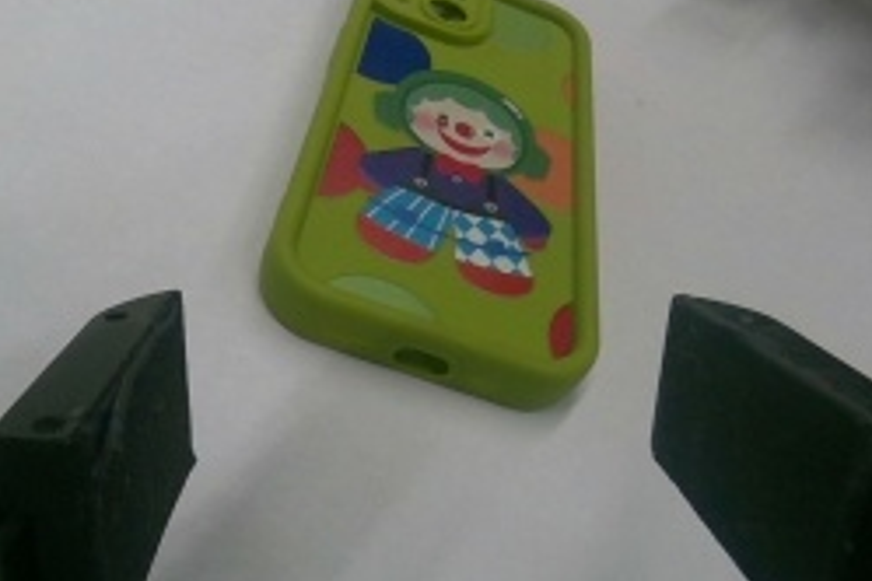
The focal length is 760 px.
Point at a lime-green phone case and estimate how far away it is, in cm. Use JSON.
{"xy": [425, 274], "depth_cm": 16.6}
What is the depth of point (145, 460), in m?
0.082
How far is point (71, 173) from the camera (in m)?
0.170
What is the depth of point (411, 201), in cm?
17.8
